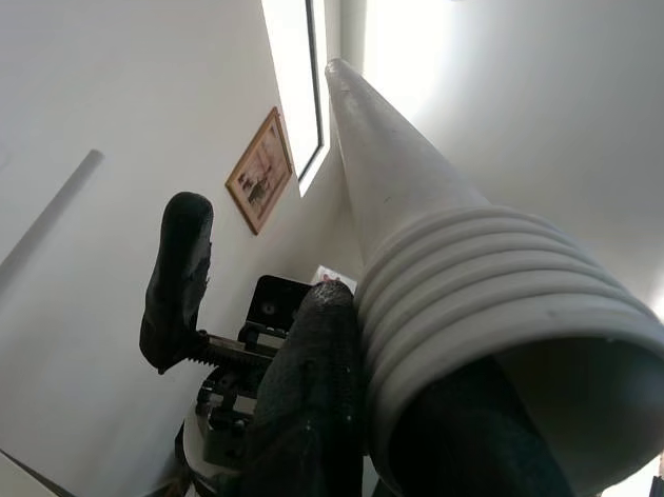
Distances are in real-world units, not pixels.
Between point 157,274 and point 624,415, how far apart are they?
144mm

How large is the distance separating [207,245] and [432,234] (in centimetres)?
10.8

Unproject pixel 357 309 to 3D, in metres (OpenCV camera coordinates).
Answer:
(0.005, 0.011, 0.080)

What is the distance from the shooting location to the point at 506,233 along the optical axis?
6.9cm

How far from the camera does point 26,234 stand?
818mm

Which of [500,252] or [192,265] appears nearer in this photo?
[500,252]

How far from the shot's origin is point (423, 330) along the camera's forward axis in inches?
2.48

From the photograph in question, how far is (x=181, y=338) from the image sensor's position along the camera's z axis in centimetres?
17.0

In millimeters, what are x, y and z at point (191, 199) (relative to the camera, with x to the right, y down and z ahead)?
(-50, -17, 153)

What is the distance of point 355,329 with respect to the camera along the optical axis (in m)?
0.07

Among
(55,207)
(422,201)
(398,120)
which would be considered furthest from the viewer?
(55,207)

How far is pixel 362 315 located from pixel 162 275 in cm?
10.4

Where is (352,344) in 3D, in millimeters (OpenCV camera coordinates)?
(3, 15, 69)

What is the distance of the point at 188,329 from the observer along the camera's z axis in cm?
17.0

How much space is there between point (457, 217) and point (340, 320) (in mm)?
26

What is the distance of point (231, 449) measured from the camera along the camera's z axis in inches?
6.86

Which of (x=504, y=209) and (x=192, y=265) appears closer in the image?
(x=504, y=209)

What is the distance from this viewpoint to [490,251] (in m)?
0.07

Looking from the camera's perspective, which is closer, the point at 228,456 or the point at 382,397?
the point at 382,397

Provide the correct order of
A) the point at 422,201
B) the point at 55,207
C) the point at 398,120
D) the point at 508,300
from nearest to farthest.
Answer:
1. the point at 508,300
2. the point at 422,201
3. the point at 398,120
4. the point at 55,207

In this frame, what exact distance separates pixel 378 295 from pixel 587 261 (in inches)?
1.32

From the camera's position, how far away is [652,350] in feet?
0.20
